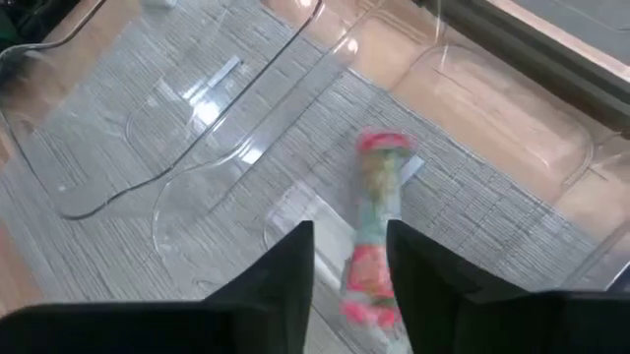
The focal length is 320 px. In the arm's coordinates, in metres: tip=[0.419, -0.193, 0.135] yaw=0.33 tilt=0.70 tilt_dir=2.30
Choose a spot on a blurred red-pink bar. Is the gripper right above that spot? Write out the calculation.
Blurred red-pink bar: at (372, 236)
Where the gripper would land: (391, 252)
Gap right in the picture ≈ -0.013 m
Gap up in the picture ≈ 0.012 m
Picture right, in the arm's axes = (cos(yaw), sin(yaw)) = (cos(0.33), sin(0.33)) = (0.946, 0.324)
Picture up, in the arm's axes = (-sin(yaw), cos(yaw)) = (-0.324, 0.946)
Move = gap right · picture right + gap up · picture up = -0.013 · (0.946, 0.324) + 0.012 · (-0.324, 0.946) = (-0.016, 0.007) m
Target = tip + move = (0.419, -0.193) + (-0.016, 0.007) = (0.403, -0.186) m
Distance to move = √((-0.016)² + 0.007²) = 0.017 m
Lined up (within 0.02 m)? 0.017 < 0.02, so yes
